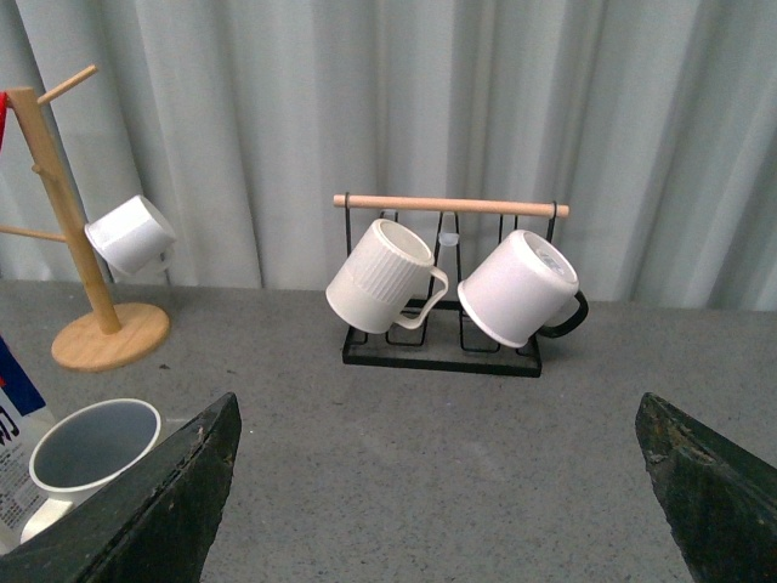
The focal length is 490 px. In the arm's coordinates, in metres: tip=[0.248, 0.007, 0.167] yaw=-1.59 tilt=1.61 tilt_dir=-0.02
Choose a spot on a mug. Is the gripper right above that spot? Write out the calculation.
Mug: at (376, 282)
Spot straight below the gripper: below the picture
Error right in the picture: about -0.025 m
Error up in the picture: about 0.355 m
Picture right, in the arm's axes = (cos(yaw), sin(yaw)) = (cos(-1.59), sin(-1.59)) = (-0.019, -1.000)
Picture up, in the arm's axes = (-sin(yaw), cos(yaw)) = (1.000, -0.019)
Move = error right * picture right + error up * picture up = -0.025 * (-0.019, -1.000) + 0.355 * (1.000, -0.019) = (0.355, 0.018) m
New position = tip + move = (0.248, 0.007) + (0.355, 0.018) = (0.603, 0.025) m
Length of the move = sqrt(0.355^2 + 0.018^2) = 0.355 m
Lined up (within 0.02 m)? 0.355 >= 0.02, so no
